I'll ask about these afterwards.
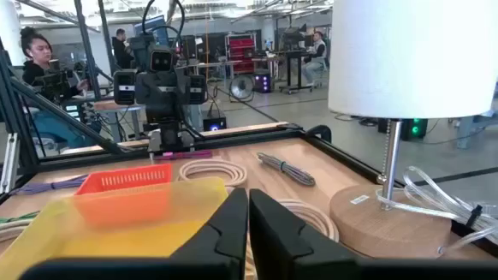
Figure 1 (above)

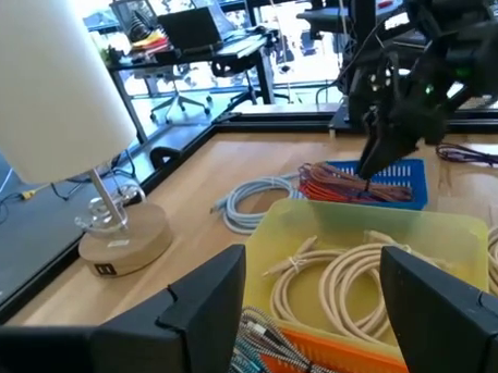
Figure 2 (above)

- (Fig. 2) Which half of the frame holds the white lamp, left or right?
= left
